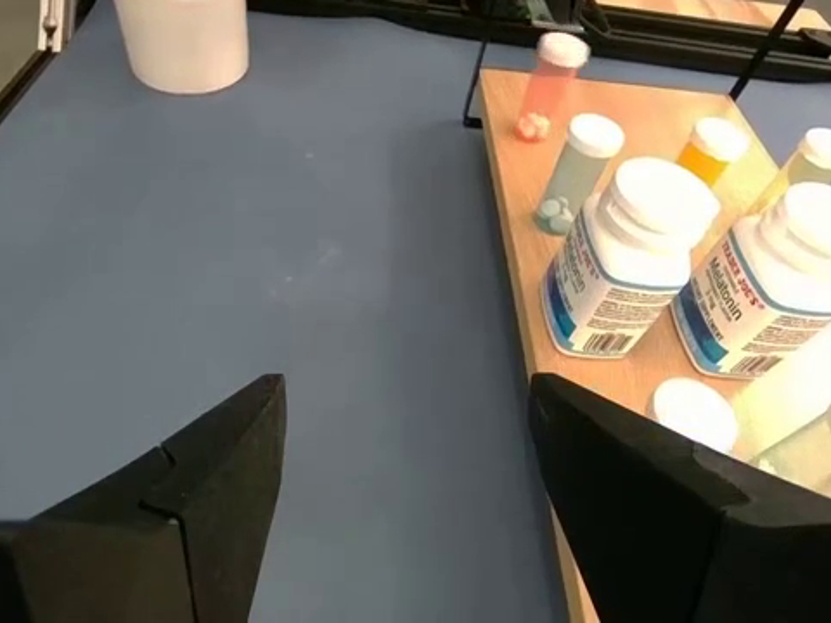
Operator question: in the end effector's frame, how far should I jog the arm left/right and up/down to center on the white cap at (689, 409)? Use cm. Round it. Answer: 9 cm to the right / 4 cm down
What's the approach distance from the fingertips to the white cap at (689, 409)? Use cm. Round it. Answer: About 6 cm
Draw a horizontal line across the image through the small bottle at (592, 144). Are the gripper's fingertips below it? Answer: Yes
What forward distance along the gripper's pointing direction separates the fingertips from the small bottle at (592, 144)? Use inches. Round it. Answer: About 7 in
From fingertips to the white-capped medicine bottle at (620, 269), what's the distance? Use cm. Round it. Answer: About 14 cm
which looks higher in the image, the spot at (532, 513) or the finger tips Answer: The finger tips
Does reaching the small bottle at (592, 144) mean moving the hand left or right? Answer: Right
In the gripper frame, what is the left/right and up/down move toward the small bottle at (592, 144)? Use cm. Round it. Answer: 10 cm to the right / 3 cm up
